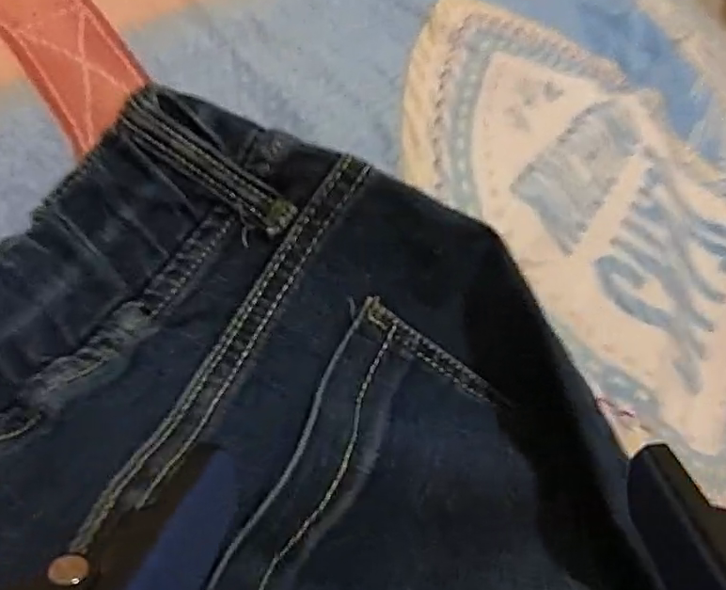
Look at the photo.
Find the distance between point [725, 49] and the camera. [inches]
That's 31.9in.
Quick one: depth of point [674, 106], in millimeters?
Depth: 456mm.
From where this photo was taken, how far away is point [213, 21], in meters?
Close to 0.223m.
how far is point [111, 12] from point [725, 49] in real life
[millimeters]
I get 1015mm.
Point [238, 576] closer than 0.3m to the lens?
yes
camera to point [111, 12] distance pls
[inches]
Its depth is about 7.8in.
